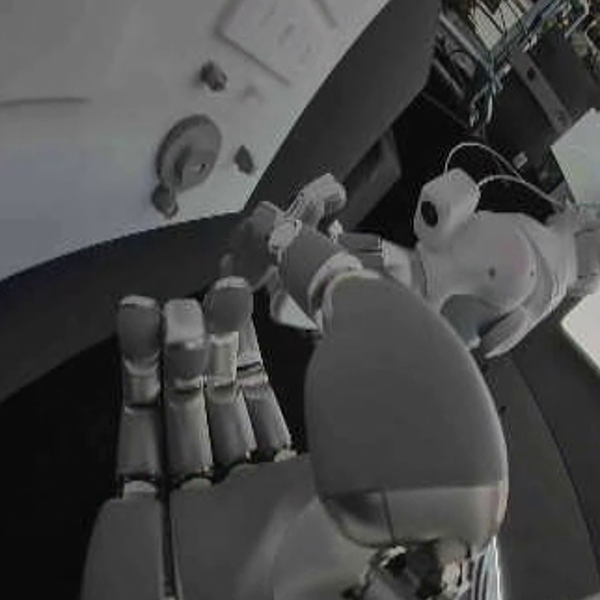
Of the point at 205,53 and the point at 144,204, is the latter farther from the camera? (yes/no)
Yes

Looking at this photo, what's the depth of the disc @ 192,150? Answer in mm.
Approx. 177mm

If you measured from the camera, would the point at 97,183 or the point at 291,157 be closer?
The point at 97,183

